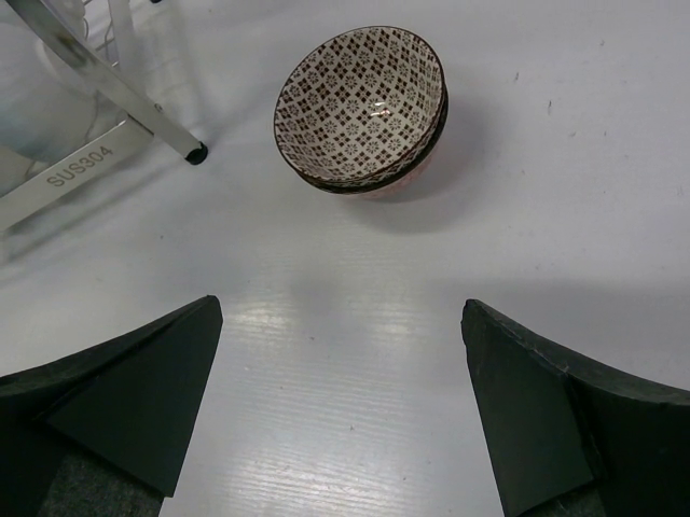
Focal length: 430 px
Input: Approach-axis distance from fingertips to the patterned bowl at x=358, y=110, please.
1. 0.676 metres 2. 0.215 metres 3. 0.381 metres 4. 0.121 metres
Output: 2
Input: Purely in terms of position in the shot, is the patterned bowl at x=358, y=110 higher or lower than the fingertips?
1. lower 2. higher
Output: 2
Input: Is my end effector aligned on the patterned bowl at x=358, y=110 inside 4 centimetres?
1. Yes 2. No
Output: 2
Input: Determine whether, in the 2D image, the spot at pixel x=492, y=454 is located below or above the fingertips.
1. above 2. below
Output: 2
